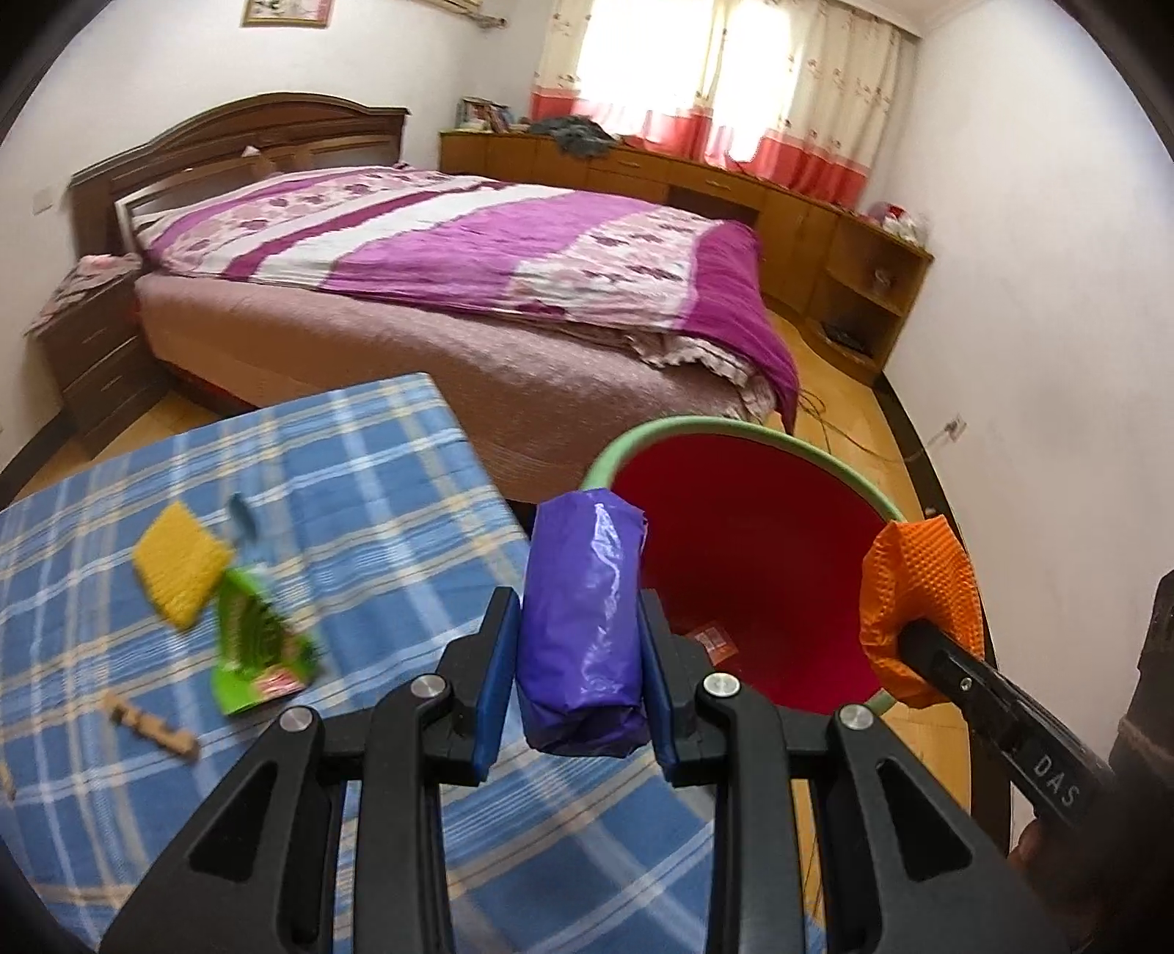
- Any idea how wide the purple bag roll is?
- ~0.028 meters
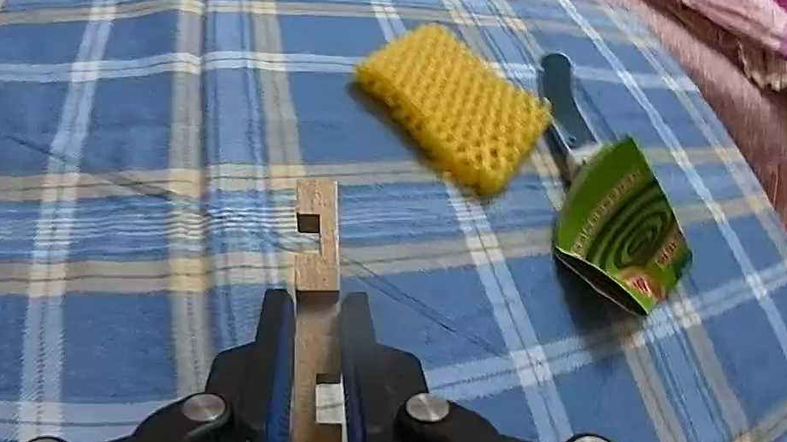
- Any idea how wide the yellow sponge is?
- ~0.080 meters
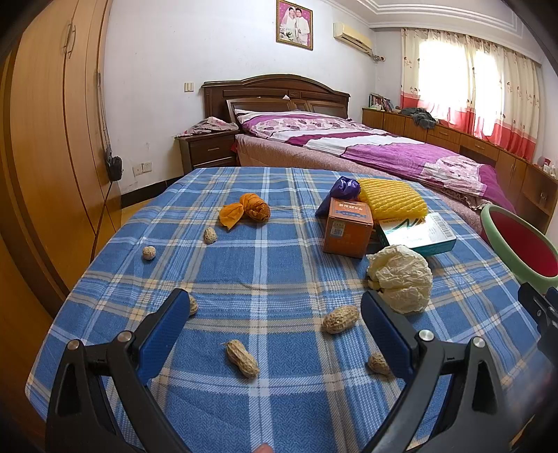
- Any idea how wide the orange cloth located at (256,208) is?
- ~0.026 meters
